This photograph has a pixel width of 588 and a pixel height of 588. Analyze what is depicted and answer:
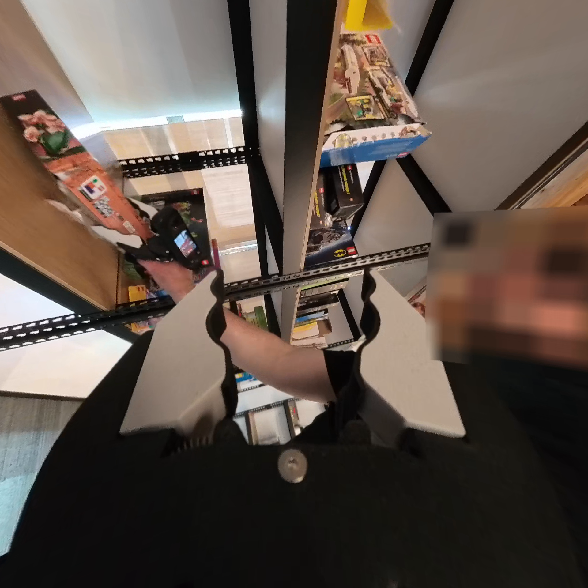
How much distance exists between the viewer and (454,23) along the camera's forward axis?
74.0 cm

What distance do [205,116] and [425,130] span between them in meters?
0.751

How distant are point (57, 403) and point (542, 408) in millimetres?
1734

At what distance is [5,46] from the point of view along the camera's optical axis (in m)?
0.480

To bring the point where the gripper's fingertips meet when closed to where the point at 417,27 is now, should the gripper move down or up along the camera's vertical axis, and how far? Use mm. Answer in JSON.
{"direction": "up", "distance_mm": 827}

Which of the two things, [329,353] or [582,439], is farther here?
[329,353]

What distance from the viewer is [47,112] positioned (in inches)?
15.61

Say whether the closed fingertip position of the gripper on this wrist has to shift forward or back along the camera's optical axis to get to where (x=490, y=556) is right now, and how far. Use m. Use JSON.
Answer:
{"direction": "back", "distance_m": 0.113}

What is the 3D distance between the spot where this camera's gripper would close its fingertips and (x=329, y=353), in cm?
28.1

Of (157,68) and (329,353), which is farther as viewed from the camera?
(157,68)

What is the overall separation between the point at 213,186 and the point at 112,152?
1.190 ft

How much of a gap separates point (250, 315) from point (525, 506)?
207.1 centimetres

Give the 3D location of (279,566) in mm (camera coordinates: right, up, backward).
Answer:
(-2, -42, -38)

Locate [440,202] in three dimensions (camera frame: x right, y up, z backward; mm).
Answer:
(539, 337, -906)

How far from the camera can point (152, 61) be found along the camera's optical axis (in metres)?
0.705

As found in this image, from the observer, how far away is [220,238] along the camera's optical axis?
4.597ft

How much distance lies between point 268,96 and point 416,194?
0.774 m

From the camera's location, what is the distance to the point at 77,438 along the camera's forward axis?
0.188ft

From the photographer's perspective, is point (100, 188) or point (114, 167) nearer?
point (100, 188)

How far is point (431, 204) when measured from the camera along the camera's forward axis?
91.1 cm

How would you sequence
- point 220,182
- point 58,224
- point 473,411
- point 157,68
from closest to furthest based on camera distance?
1. point 473,411
2. point 58,224
3. point 157,68
4. point 220,182

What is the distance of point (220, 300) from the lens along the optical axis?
12.4cm

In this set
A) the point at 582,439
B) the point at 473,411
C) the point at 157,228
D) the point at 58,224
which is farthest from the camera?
the point at 58,224

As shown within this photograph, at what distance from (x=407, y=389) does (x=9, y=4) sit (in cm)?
99.6

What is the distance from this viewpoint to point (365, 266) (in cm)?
79.1

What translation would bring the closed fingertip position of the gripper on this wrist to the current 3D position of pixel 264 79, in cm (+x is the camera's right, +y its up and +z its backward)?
(-6.3, 43.4, -36.6)

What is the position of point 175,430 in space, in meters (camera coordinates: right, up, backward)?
(-0.029, -0.033, -0.060)
